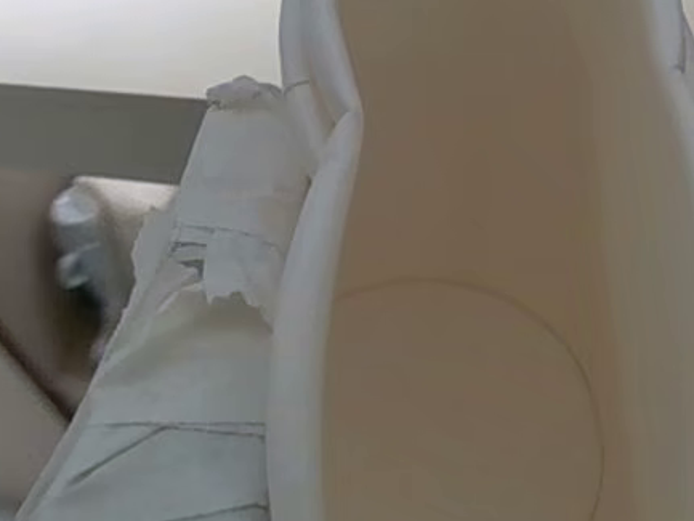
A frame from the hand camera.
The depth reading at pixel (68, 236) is one thousand forty-three millimetres.
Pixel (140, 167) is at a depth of seven hundred nine millimetres.
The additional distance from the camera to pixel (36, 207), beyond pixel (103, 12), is three hundred forty-one millimetres.
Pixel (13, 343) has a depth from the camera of one thousand fifty millimetres.
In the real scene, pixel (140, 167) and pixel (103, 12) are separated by one hundred eight millimetres, point to point.
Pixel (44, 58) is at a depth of six hundred seventy-nine millimetres.
